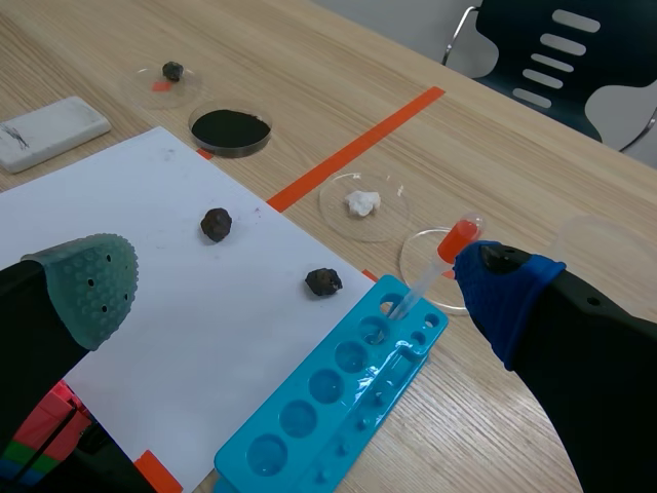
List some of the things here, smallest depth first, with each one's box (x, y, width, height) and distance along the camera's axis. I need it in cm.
1. blue test tube rack: [215, 275, 233, 218]; 19.8 cm
2. dark rock: [305, 268, 38, 28]; 31.8 cm
3. white paper sheet: [0, 128, 372, 363]; 32.0 cm
4. dark rock: [200, 208, 32, 34]; 34.1 cm
5. clear petri dish: [399, 227, 69, 88]; 37.4 cm
6. white eraser block: [0, 97, 111, 77]; 37.6 cm
7. clear petri dish: [319, 173, 91, 69]; 39.6 cm
8. clear petri dish: [546, 215, 111, 106]; 39.8 cm
9. black powder dish: [189, 101, 83, 57]; 43.9 cm
10. dark rock: [162, 62, 22, 20]; 47.4 cm
11. clear petri dish: [121, 64, 81, 45]; 47.4 cm
12. black chair: [442, 0, 215, 142]; 102.5 cm

